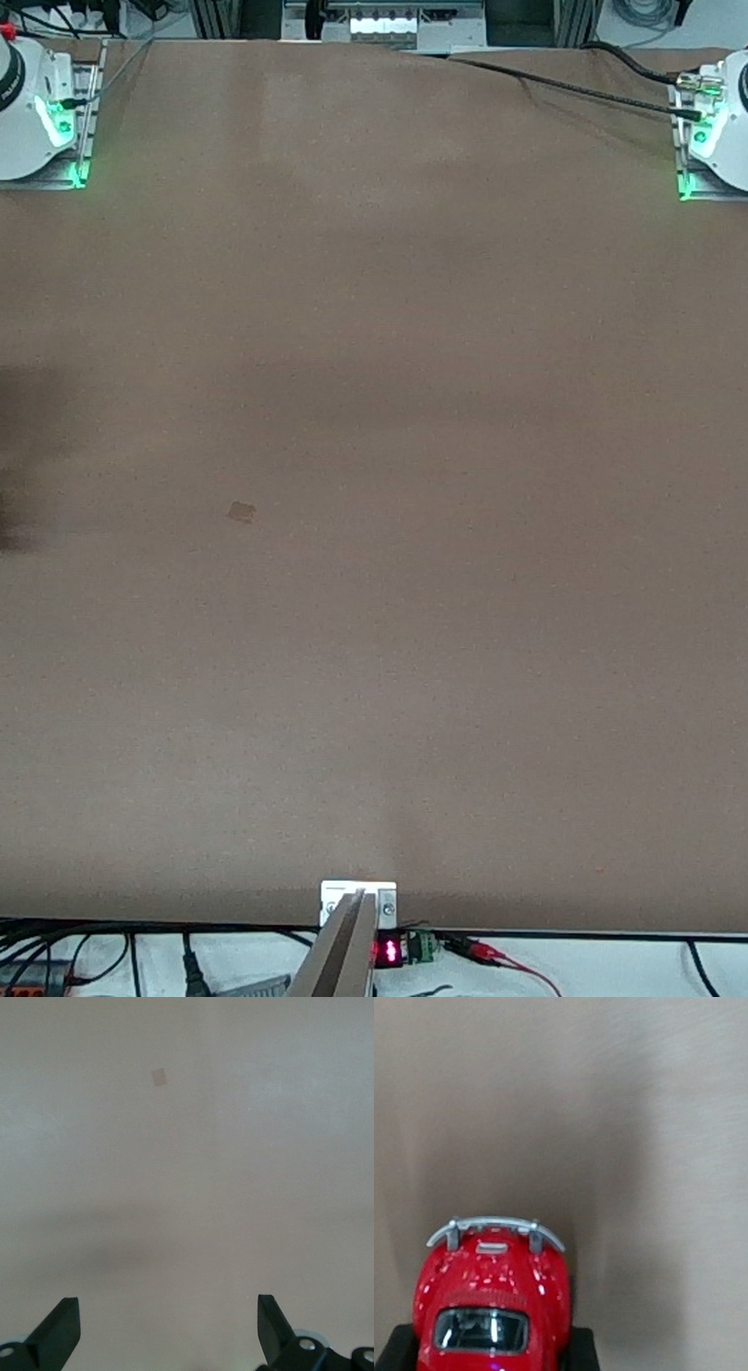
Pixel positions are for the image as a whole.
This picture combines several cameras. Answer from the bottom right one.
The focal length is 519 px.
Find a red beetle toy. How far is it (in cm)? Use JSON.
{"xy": [492, 1363], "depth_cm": 12.5}
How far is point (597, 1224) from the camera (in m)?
0.156
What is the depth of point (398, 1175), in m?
0.161
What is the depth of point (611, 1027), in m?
0.148
